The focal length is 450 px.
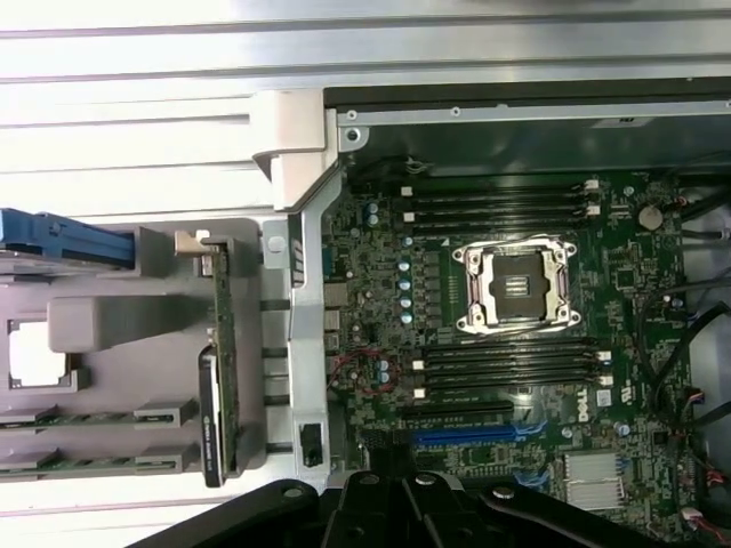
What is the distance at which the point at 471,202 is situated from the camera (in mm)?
363

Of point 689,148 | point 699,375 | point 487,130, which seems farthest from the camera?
point 699,375

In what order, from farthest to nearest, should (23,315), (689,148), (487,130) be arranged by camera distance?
(23,315), (689,148), (487,130)

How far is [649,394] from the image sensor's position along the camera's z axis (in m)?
0.36

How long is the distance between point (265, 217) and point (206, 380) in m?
0.15

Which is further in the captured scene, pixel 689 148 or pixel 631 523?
pixel 631 523

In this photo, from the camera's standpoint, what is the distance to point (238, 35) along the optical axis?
38.4cm

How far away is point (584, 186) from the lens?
0.36 meters

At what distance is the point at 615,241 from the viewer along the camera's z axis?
0.37 metres

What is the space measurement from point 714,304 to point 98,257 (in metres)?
0.47

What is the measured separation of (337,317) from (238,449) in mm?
121

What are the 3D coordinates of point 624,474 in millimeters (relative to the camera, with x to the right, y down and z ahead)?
(213, 160, 365)

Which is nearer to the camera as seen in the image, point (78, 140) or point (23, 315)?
point (23, 315)

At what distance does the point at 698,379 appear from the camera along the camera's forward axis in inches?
14.80

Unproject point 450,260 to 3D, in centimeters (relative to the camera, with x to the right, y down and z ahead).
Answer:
(7.0, -1.5, 36.4)

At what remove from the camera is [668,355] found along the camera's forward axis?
367mm

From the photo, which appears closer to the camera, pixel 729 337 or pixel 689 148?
pixel 689 148

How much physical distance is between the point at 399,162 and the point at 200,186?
7.15 inches

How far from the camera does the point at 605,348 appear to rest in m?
0.36

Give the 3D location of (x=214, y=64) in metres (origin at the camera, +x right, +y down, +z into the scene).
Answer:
(-0.129, -0.185, 0.383)

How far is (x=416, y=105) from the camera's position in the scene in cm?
21.5

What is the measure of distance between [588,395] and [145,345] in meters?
0.36

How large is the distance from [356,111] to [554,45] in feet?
0.89
